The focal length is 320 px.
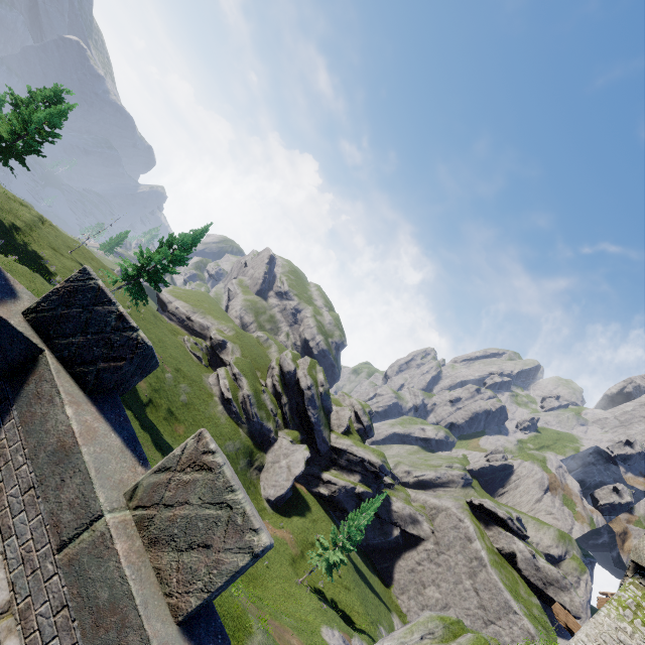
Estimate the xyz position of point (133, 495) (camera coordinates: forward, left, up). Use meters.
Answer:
(3.38, 1.98, -1.81)

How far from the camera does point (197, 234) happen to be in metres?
33.0

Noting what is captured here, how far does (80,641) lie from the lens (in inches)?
107

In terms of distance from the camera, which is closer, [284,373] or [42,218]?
[42,218]

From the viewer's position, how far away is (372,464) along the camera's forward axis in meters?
55.1

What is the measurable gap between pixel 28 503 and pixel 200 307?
6530cm

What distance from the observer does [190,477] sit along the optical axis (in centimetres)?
333

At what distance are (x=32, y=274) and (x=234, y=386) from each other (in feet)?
96.6

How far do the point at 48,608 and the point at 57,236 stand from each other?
177 feet

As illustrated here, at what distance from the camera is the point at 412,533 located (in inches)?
2249

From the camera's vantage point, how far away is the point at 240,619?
57.2 feet

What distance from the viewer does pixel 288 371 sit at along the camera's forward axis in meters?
57.4

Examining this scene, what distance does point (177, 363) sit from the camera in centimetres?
4684

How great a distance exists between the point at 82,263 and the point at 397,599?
69325 mm

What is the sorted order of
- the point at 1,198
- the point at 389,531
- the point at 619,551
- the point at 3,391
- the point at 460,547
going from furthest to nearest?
1. the point at 619,551
2. the point at 389,531
3. the point at 460,547
4. the point at 1,198
5. the point at 3,391

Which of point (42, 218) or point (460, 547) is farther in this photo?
point (460, 547)

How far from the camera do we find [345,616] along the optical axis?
37.4 meters

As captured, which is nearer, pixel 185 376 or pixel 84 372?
pixel 84 372

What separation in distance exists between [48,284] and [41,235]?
14166 mm

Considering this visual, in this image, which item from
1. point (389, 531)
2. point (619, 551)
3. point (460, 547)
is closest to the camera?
point (460, 547)

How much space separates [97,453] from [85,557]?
0.96m

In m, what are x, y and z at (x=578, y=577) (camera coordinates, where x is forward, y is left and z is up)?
(58.81, -46.77, -46.59)

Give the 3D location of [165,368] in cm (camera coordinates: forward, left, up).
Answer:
(4284, 2082, -609)
